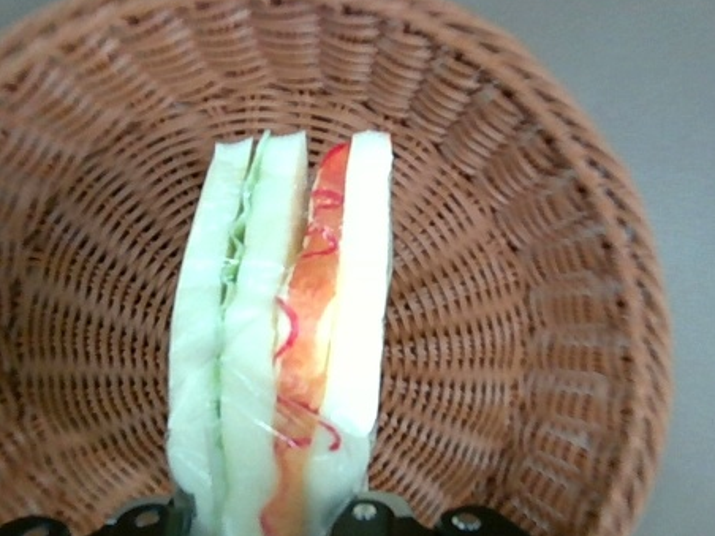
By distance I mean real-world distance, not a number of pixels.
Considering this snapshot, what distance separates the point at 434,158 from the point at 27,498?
0.715ft

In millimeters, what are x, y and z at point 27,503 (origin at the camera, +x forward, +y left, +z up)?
(251, 135, -97)

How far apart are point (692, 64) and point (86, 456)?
1.021 ft

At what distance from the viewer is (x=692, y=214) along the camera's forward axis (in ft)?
0.896

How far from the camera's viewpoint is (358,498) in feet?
0.404

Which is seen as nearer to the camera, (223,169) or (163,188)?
(223,169)

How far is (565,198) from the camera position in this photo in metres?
0.223

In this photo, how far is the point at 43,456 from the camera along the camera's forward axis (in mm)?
259

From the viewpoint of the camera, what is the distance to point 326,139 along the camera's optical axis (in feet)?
0.808

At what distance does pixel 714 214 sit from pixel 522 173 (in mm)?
108

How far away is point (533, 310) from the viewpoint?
258 mm

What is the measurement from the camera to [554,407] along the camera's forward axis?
0.252 metres

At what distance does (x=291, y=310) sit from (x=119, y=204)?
0.149 m

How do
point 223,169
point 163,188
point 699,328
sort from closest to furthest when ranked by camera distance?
point 223,169 → point 163,188 → point 699,328

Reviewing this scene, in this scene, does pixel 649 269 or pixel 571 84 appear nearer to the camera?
pixel 649 269

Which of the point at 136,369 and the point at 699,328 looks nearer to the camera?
the point at 136,369

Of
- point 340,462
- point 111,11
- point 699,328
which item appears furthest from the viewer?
point 699,328

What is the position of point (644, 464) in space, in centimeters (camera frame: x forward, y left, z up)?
(22.5, -10.5, -7.2)

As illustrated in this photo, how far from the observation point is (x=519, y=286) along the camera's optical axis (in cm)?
25.9

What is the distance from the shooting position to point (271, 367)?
123 millimetres

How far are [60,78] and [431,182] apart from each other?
142 mm

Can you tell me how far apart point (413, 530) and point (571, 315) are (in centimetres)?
14.6

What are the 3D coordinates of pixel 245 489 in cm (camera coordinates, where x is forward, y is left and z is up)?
(11.9, 2.2, -4.3)
